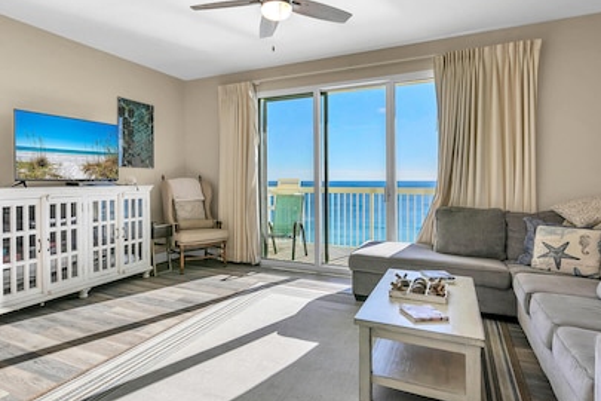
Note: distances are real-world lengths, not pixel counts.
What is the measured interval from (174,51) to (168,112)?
110 centimetres

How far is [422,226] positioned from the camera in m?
4.16

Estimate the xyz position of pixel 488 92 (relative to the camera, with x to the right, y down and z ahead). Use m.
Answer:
(1.78, -1.04, 3.86)

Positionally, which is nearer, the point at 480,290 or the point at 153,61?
the point at 480,290

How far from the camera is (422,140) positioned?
4.26 meters

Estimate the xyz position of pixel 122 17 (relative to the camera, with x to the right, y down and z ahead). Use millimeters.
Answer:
(-1581, -1616, 3175)

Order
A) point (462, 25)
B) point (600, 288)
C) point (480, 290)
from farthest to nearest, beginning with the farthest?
point (462, 25) > point (480, 290) > point (600, 288)

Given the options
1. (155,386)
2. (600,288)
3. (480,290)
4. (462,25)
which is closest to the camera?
(155,386)

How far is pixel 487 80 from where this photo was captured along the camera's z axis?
12.7 ft

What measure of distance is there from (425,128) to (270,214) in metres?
2.17

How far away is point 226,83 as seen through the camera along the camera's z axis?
5034 mm

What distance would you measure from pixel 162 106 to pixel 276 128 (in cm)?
157

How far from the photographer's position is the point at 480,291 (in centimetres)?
316

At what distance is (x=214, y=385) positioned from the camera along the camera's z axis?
6.52 feet

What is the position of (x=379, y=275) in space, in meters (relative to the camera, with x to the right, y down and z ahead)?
(0.67, 0.67, 3.45)

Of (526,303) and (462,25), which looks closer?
(526,303)

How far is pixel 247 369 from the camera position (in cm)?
218

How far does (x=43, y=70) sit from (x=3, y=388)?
285 centimetres

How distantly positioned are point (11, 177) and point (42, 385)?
213cm

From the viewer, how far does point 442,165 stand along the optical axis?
400 cm

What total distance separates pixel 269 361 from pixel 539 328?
1.50 metres

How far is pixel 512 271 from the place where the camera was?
310 centimetres
